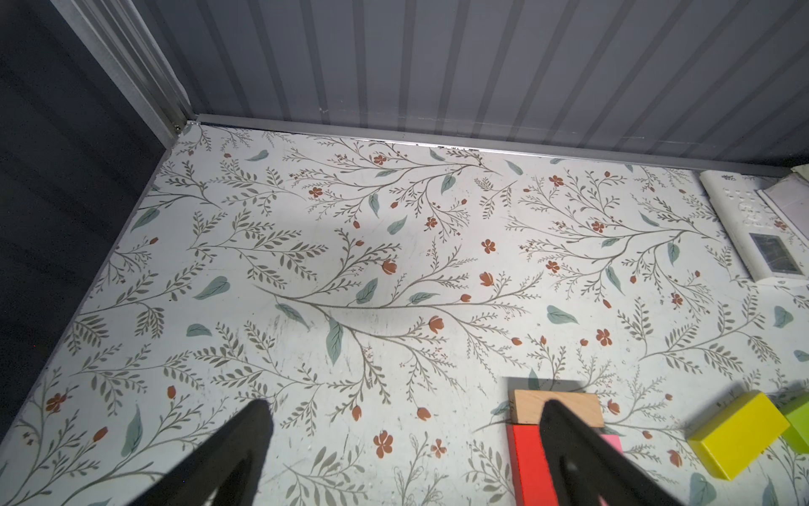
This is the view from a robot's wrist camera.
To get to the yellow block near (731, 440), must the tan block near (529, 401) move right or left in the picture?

right

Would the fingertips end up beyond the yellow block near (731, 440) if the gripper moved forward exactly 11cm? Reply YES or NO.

YES

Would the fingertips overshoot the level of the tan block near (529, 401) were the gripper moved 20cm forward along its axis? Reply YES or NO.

YES

